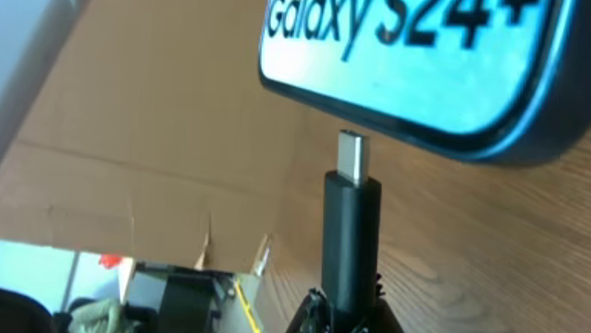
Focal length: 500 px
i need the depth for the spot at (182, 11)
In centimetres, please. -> 79.3 centimetres
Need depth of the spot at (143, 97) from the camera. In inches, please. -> 31.6 inches
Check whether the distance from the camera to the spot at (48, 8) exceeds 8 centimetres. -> yes
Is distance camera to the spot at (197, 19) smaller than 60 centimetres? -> no
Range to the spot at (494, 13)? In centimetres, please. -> 4.1 centimetres
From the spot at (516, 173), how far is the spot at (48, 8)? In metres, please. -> 0.358 metres
